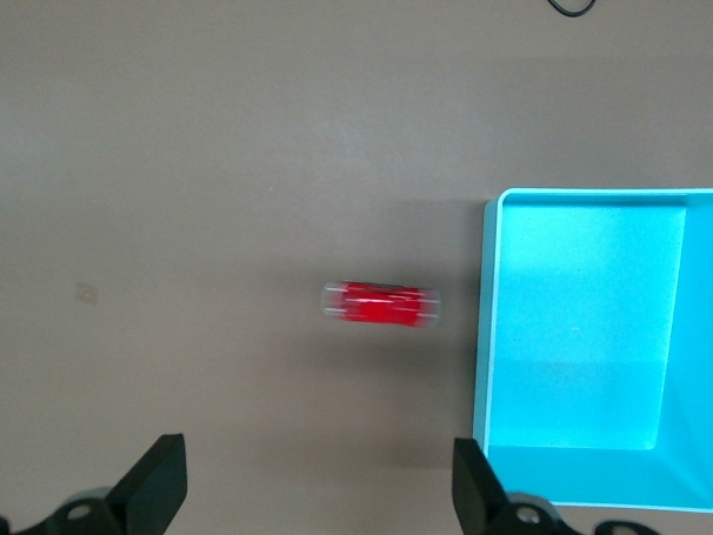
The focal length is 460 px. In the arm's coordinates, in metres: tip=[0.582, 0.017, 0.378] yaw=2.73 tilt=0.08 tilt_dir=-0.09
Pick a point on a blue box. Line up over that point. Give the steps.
Blue box: pixel (487, 330)
Where the gripper would land: (364, 294)
Gap right in the picture ≈ 0.128 m
Gap up in the picture ≈ -0.035 m
Picture right, in the arm's axes = (cos(yaw), sin(yaw)) = (cos(2.73), sin(2.73)) = (-0.916, 0.400)
Picture up, in the arm's axes = (-sin(yaw), cos(yaw)) = (-0.400, -0.916)
Move = gap right * picture right + gap up * picture up = 0.128 * (-0.916, 0.400) + (-0.035) * (-0.400, -0.916) = (-0.103, 0.083) m
New position = tip + move = (0.582, 0.017) + (-0.103, 0.083) = (0.479, 0.100) m
Distance to move = sqrt((-0.103)^2 + 0.083^2) = 0.132 m
Lined up already (within 0.02 m)? 0.132 >= 0.02, so no
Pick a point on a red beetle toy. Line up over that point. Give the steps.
Red beetle toy: pixel (382, 303)
Where the gripper would land: (364, 294)
Gap right in the picture ≈ 0.019 m
Gap up in the picture ≈ -0.009 m
Picture right, in the arm's axes = (cos(yaw), sin(yaw)) = (cos(2.73), sin(2.73)) = (-0.916, 0.400)
Picture up, in the arm's axes = (-sin(yaw), cos(yaw)) = (-0.400, -0.916)
Move = gap right * picture right + gap up * picture up = 0.019 * (-0.916, 0.400) + (-0.009) * (-0.400, -0.916) = (-0.014, 0.016) m
New position = tip + move = (0.582, 0.017) + (-0.014, 0.016) = (0.568, 0.033) m
Distance to move = sqrt((-0.014)^2 + 0.016^2) = 0.021 m
Lined up already (within 0.02 m)? 0.021 >= 0.02, so no
